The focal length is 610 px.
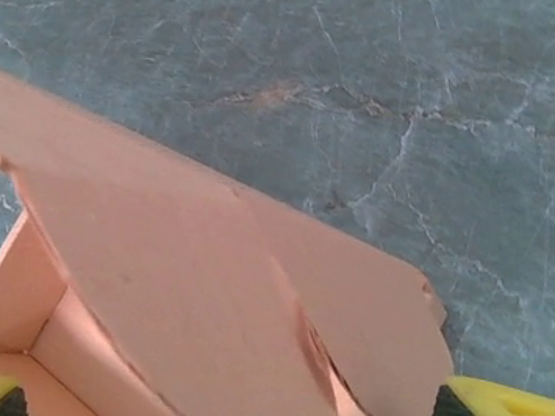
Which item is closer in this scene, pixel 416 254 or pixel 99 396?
pixel 416 254

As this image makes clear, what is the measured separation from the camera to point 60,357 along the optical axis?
255mm

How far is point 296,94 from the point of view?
253 mm

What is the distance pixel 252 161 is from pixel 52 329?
0.11 m

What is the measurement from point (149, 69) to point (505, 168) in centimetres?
16.8

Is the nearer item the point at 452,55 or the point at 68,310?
the point at 452,55

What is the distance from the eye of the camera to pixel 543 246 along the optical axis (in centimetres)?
20.1

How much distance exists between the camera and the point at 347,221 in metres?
0.23

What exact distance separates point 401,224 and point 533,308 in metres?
0.05

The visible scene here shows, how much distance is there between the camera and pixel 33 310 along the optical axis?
25.3cm

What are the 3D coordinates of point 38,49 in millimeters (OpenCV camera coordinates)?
(-134, -89, 328)

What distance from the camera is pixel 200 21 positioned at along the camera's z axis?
0.29 metres

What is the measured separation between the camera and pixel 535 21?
8.79 inches

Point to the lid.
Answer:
[175, 277]

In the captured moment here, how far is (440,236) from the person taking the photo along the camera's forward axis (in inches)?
8.42

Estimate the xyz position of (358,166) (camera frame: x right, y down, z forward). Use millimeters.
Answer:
(30, -16, 233)

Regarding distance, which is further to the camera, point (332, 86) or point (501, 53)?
point (332, 86)
